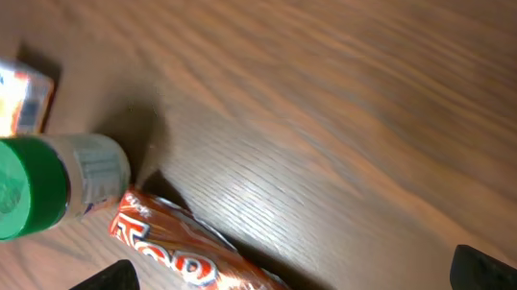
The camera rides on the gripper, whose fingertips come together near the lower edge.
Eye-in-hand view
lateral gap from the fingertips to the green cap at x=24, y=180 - Left 15.7 centimeters.
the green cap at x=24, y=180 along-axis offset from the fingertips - 9.1 centimeters.
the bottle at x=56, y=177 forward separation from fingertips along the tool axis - 10.4 centimeters.
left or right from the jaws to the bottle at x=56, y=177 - Left.
